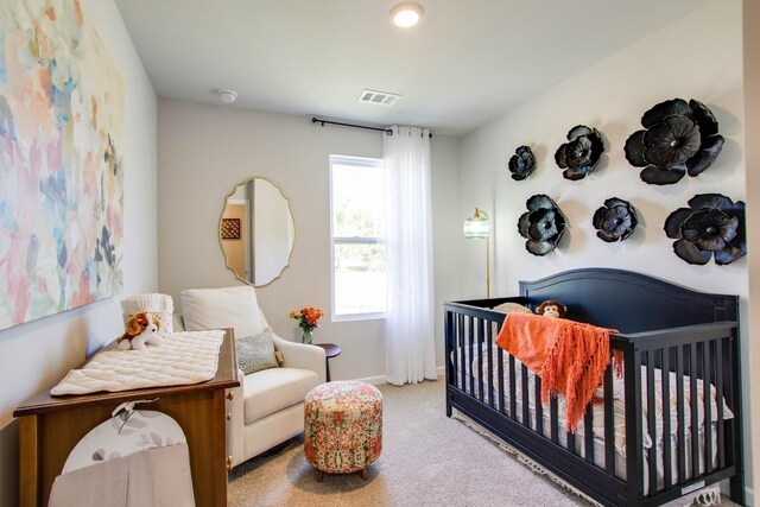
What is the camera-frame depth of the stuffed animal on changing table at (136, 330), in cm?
147.3
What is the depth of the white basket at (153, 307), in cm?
166.1
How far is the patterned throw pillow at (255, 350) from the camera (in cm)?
257.0
